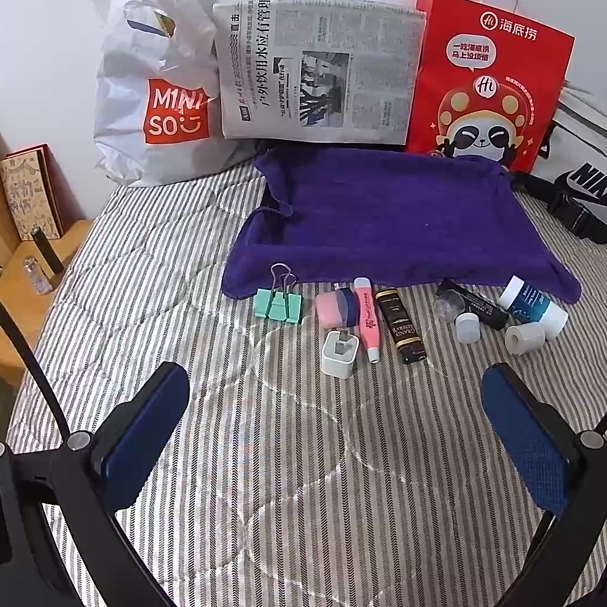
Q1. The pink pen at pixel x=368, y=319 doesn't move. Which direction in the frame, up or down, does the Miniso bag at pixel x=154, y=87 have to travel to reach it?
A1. down

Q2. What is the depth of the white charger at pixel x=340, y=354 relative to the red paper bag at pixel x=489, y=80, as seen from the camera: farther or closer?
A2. closer

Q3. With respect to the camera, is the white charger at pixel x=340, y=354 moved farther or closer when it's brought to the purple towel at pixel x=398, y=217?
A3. farther

